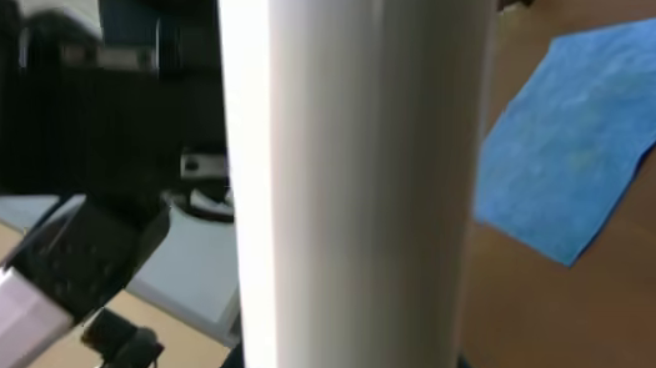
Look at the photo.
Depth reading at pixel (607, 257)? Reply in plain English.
In this image, the depth of pixel (607, 257) is roughly 0.35 m.
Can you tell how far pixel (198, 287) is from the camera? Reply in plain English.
Pixel (198, 287) has a depth from the camera of 1.72 m.
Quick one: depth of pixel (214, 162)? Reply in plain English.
Measured from the camera, pixel (214, 162) is 0.18 m away.
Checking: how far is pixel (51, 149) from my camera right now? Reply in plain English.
The picture puts pixel (51, 149) at a depth of 0.17 m.
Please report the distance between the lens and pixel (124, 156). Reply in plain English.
Looking through the camera, pixel (124, 156) is about 0.18 m away.
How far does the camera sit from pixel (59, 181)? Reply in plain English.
The estimated depth of pixel (59, 181) from the camera is 0.17 m.
